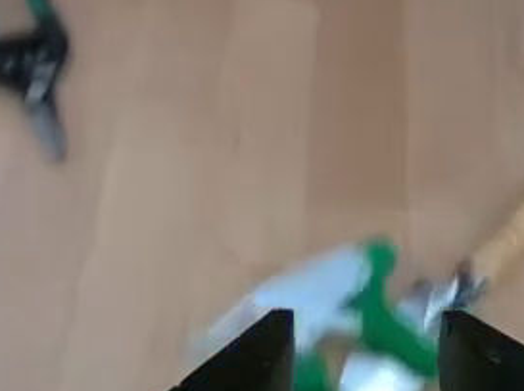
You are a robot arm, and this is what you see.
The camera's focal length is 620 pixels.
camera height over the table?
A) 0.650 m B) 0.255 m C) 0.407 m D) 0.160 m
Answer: B
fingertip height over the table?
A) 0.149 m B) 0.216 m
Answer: A
